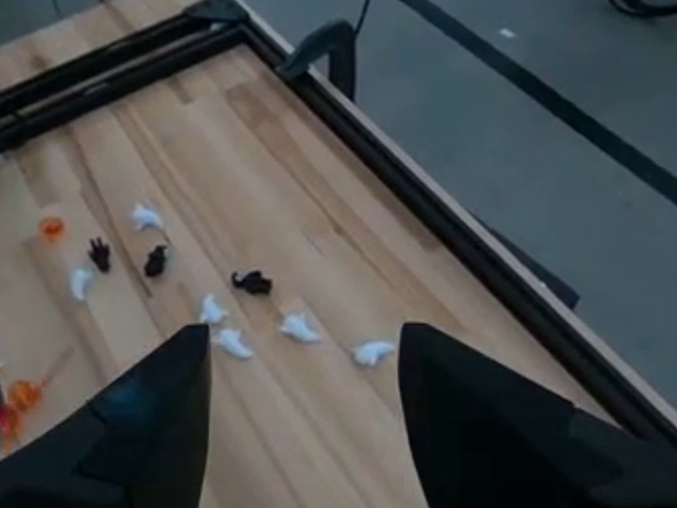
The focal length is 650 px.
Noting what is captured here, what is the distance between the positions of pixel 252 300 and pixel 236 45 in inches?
13.85

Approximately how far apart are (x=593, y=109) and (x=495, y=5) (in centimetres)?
54.2

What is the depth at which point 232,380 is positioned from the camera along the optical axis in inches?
20.36

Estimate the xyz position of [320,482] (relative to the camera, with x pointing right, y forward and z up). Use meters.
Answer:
(-0.014, 0.475, -0.163)

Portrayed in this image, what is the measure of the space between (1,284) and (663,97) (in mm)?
1902

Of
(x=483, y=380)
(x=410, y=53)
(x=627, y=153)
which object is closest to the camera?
(x=483, y=380)

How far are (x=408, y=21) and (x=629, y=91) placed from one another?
0.69 m

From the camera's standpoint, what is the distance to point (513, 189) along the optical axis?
1.76 meters

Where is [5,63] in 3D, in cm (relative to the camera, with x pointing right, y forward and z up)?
(-40.6, 74.2, 23.3)

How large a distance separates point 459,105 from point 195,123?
138.2 centimetres

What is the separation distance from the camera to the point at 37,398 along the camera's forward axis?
50.0cm

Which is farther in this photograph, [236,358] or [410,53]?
[410,53]

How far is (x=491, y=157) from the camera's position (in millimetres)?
1827

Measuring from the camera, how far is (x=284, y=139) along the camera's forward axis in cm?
67.3

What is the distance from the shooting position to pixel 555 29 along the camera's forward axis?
214.8 cm

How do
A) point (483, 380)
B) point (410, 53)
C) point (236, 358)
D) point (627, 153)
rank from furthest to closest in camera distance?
point (410, 53) → point (627, 153) → point (236, 358) → point (483, 380)

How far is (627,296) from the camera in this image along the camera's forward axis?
5.193 ft

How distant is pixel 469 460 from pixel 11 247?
1.969 ft

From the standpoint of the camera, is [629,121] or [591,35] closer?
[629,121]

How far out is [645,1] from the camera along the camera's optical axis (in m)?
2.19

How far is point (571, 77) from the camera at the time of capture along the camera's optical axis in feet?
6.61

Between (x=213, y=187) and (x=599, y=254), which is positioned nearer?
(x=213, y=187)

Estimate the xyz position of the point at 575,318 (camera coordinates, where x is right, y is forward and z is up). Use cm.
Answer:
(18.3, 54.8, -5.0)
